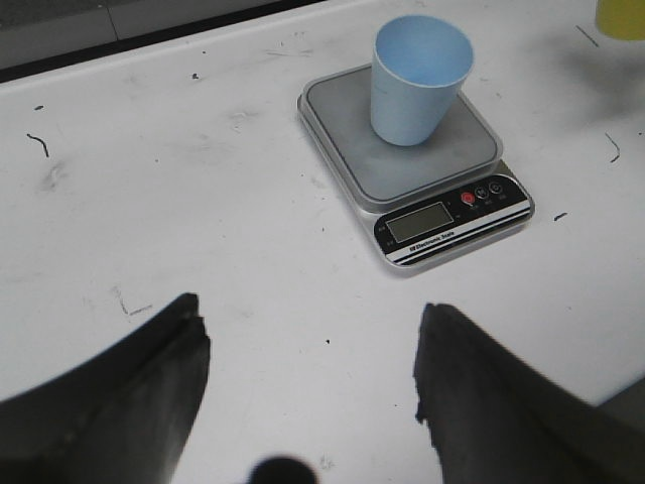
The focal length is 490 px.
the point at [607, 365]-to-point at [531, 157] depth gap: 10 centimetres.
